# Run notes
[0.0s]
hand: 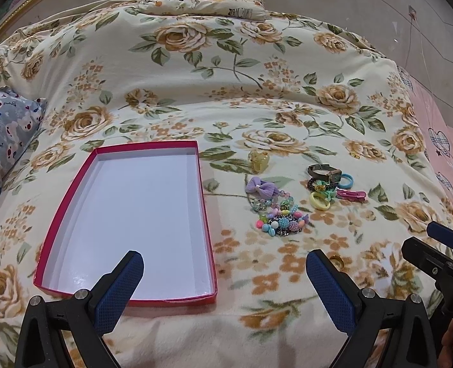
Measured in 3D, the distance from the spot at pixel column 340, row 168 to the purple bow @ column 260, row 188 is 0.204m.
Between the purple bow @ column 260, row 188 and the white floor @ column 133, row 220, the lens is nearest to the white floor.
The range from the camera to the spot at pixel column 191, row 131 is 0.460m.
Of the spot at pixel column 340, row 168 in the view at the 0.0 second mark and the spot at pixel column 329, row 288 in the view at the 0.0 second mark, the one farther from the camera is the spot at pixel column 340, row 168 in the view at the 0.0 second mark.
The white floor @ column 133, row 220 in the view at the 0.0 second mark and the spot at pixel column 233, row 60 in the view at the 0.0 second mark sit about 0.552m from each other.
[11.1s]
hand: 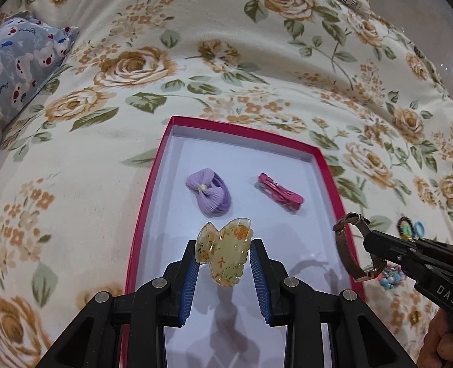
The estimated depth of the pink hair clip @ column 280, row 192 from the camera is 0.216m.
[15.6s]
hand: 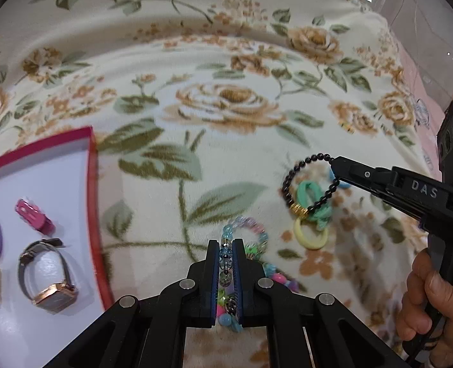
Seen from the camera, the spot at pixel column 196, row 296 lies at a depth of 0.072m.
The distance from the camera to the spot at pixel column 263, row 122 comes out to 0.242m.
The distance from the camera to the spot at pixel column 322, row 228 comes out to 0.174m.
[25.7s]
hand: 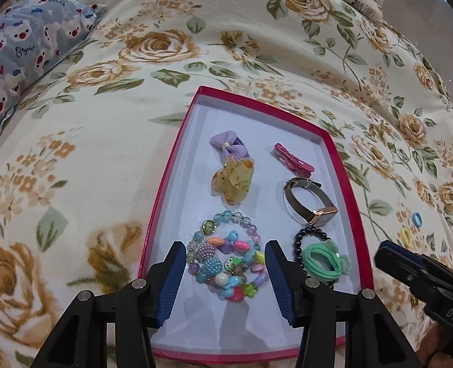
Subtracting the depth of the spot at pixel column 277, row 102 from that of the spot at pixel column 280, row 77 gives 0.064m.
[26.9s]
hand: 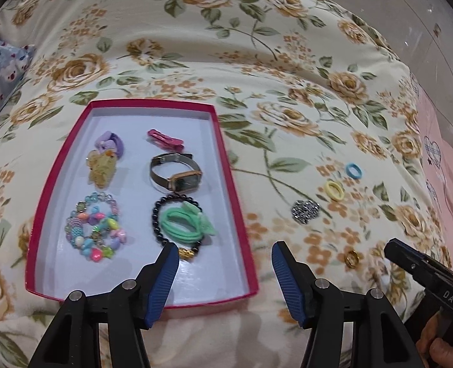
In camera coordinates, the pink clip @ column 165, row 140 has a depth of 0.254m.
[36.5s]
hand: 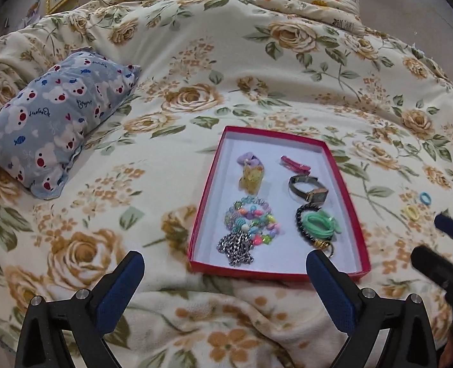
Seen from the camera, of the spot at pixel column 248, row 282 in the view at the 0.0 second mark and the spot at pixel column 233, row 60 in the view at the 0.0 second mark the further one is the spot at pixel column 233, row 60 in the view at the 0.0 second mark.
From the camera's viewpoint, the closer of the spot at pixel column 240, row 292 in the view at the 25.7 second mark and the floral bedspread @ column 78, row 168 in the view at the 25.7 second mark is the spot at pixel column 240, row 292 in the view at the 25.7 second mark.
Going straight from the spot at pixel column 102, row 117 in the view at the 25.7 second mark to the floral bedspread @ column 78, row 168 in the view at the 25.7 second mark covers 0.094m.
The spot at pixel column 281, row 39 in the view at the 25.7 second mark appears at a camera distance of 0.385m.
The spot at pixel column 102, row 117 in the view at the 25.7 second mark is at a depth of 0.229m.
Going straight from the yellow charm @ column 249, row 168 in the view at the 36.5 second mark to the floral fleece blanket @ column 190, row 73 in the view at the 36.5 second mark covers 0.444m.
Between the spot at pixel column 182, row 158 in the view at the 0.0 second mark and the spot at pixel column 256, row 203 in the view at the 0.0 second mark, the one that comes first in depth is the spot at pixel column 256, row 203 in the view at the 0.0 second mark.
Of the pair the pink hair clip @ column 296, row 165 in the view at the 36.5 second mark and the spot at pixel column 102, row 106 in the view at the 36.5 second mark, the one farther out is the spot at pixel column 102, row 106 in the view at the 36.5 second mark.
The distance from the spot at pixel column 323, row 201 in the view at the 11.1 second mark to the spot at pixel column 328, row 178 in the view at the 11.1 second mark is 0.031m.
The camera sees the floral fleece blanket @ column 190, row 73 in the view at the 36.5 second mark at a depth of 0.549m.
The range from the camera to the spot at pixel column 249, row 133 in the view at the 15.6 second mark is 0.225m.
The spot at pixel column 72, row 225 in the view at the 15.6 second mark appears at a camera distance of 0.130m.
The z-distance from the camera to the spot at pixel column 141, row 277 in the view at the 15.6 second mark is 0.124m.
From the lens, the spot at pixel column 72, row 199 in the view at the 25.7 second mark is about 0.157m away.
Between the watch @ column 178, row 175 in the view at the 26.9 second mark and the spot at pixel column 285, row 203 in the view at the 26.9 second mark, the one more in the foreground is the watch @ column 178, row 175 in the view at the 26.9 second mark.
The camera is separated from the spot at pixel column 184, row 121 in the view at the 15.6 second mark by 0.220m.
